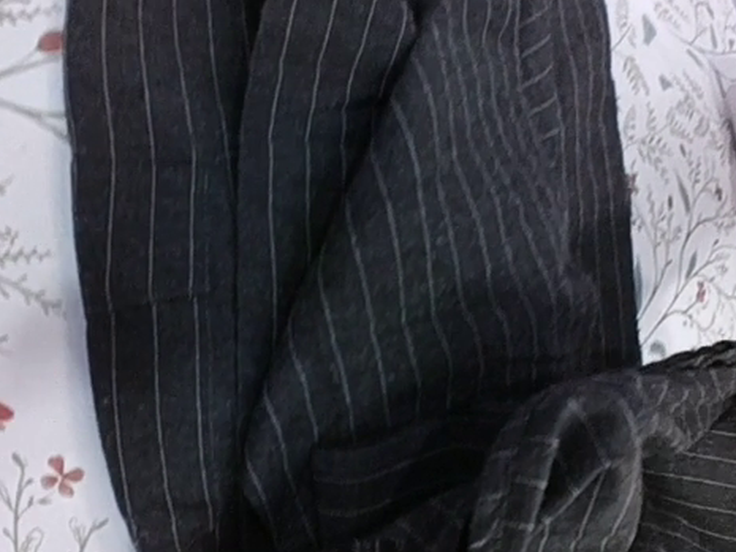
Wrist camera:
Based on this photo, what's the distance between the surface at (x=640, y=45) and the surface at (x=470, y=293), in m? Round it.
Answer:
0.25 metres.
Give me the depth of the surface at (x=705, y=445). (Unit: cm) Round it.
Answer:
17 centimetres.
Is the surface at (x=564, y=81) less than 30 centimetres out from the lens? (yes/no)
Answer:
Yes.
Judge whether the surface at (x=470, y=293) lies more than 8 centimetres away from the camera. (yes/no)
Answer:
Yes.
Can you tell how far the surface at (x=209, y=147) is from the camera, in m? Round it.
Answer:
0.15 metres.
